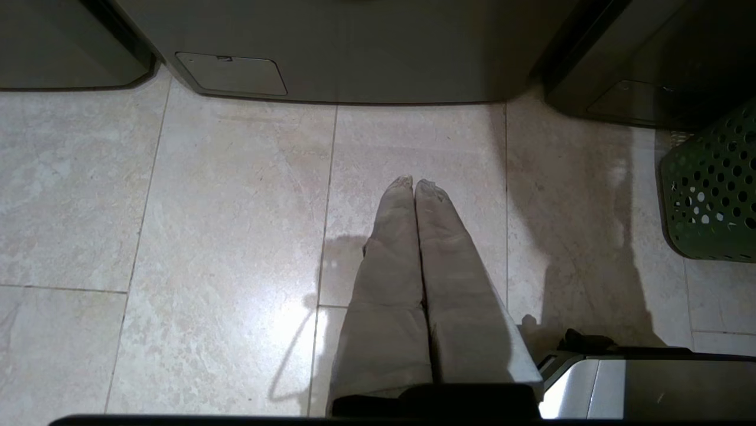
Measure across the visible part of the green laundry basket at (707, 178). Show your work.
True span ≈ 21.3 cm
Edge pixels: (707, 128), (707, 258)
Span in pixels = 258 - 128 = 130 px
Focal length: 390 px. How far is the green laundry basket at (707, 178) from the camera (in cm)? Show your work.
Depth = focal length × true span / span in pixels = 390 × 21.3 / 130 = 63.9 cm
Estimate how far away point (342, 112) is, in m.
0.750
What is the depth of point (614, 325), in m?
0.673
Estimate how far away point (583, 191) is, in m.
0.723
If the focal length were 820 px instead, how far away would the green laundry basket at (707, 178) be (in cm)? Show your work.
Depth = focal length × true span / span in pixels = 820 × 21.3 / 130 = 134.4 cm
